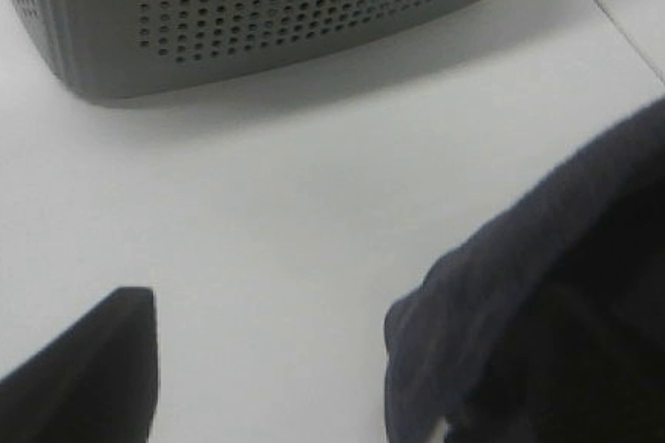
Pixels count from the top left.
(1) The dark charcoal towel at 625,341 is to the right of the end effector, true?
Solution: Yes
